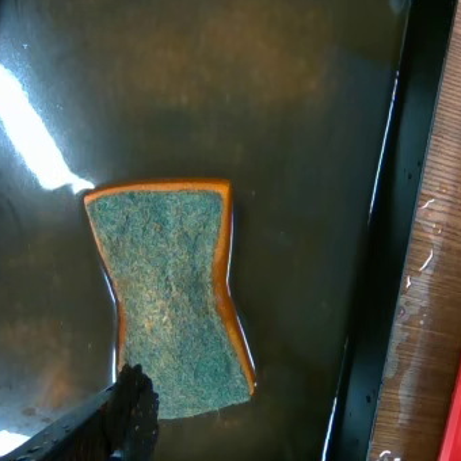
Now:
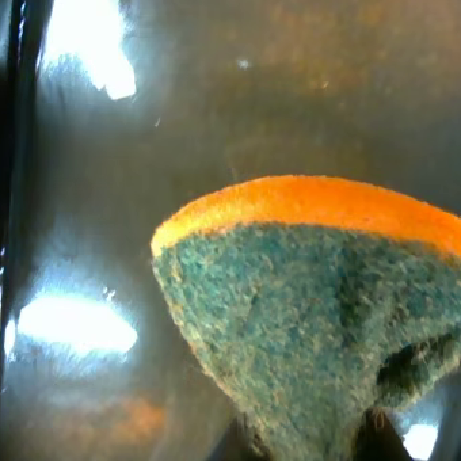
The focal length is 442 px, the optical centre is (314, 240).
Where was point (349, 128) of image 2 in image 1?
[207, 125]
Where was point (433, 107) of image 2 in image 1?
[265, 109]
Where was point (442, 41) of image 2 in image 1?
[264, 65]
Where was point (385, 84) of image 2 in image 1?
[229, 95]
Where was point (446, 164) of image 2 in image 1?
[281, 147]
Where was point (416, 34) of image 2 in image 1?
[246, 62]
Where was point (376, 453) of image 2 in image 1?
on the gripper
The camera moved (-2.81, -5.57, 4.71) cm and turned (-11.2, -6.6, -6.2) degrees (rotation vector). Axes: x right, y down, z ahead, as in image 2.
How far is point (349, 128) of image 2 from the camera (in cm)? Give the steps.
Match in image 1: (207, 125)
Lens distortion: small
With the camera's turn undone = (207, 125) rotated by (11.2, 6.6, 6.2) degrees = (272, 21)
Disparity in y = 21 − 128 = -107 px
Pixels from centre = 21 − 240 = -219 px
Depth = (focal length × move down − pixels from centre × move ahead) / disparity = (442 × (-5.57) − (-219) × 4.71) / (-107) = (-2461.94 − (-1031.49)) / (-107) = -1430.45 / (-107) = 13.4 cm
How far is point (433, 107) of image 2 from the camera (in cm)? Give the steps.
Match in image 1: (265, 109)
Lens distortion: small
With the camera's turn undone = (265, 109) rotated by (11.2, 6.6, 6.2) degrees = (335, 7)
Disparity in y = 7 − 107 = -100 px
Pixels from centre = 7 − 240 = -233 px
Depth = (focal length × move down − pixels from centre × move ahead) / disparity = (442 × (-5.57) − (-233) × 4.71) / (-100) = (-2461.94 − (-1097.43)) / (-100) = -1364.51 / (-100) = 13.6 cm
